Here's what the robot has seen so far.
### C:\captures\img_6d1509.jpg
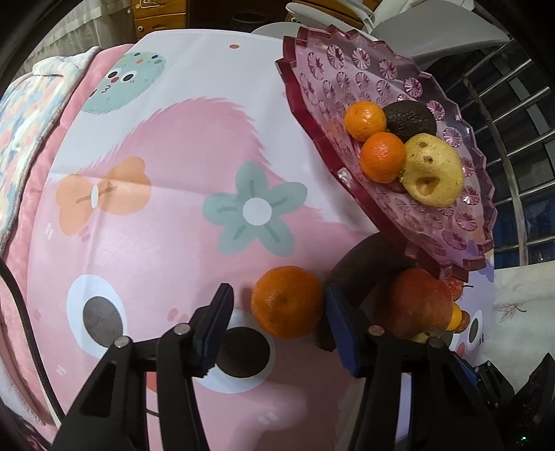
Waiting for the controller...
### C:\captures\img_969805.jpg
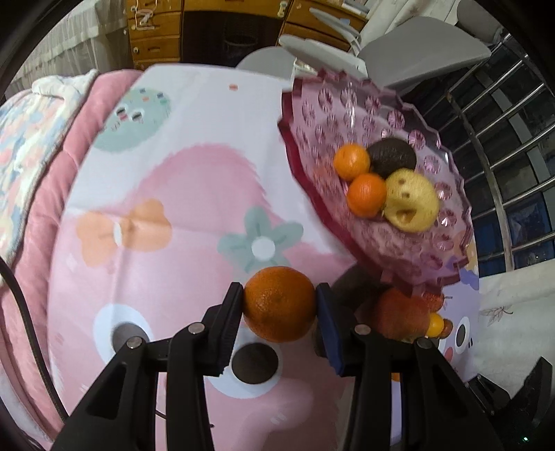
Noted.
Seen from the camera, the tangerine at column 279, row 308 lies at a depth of 10.7 centimeters.
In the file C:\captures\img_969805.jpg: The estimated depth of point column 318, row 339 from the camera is 16.3 centimeters.
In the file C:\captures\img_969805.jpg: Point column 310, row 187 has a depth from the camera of 13.9 centimeters.
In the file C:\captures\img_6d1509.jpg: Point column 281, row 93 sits 18.3 centimeters from the camera.
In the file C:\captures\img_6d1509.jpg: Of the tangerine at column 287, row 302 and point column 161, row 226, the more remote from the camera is point column 161, row 226.
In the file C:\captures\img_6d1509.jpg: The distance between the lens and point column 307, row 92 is 13.3 centimeters.
